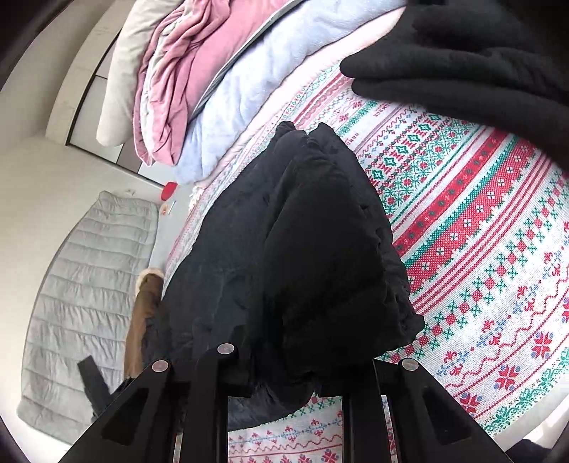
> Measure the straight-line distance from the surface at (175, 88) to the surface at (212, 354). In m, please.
Close to 0.536 m.
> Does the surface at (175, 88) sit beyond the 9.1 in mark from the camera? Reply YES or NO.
YES.
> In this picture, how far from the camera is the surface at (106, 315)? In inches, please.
I'd say 29.7 in.
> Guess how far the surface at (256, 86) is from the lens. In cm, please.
Somewhere near 35.6 cm.
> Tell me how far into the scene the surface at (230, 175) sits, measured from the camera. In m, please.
It's about 0.520 m away.
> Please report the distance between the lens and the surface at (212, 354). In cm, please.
7.8 cm, roughly.
